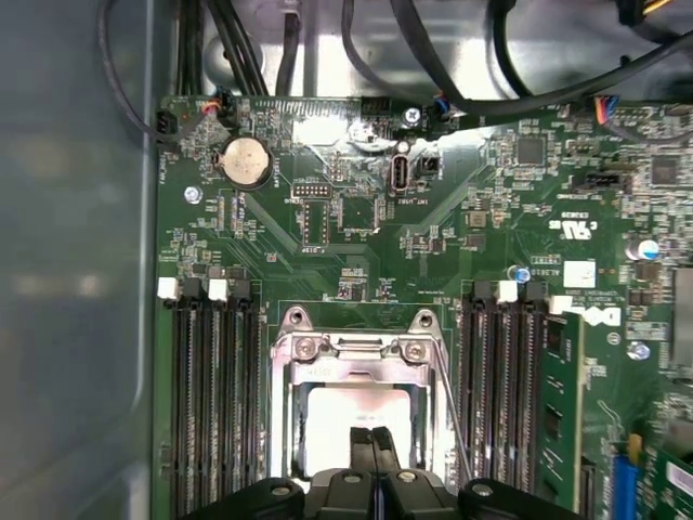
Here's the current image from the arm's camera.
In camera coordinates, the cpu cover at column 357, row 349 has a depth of 18.0 centimetres.
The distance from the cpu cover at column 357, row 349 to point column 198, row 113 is 11.5 centimetres.
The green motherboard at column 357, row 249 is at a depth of 18.6 centimetres.
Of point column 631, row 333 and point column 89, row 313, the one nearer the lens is point column 89, row 313.
